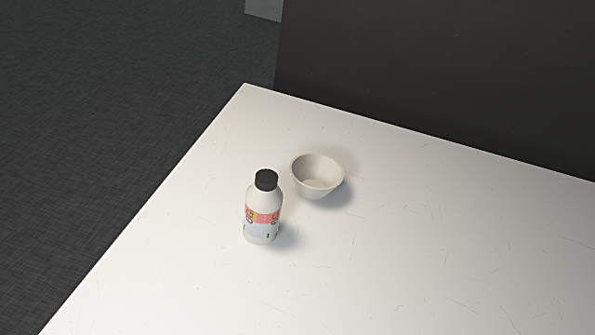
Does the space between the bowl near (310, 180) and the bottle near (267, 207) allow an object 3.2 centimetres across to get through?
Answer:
Yep
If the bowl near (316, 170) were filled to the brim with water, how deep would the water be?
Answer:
3.9 centimetres
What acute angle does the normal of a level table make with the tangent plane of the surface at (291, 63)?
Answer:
0 deg
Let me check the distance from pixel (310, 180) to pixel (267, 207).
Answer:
17.5 centimetres
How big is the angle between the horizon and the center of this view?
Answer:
41 deg
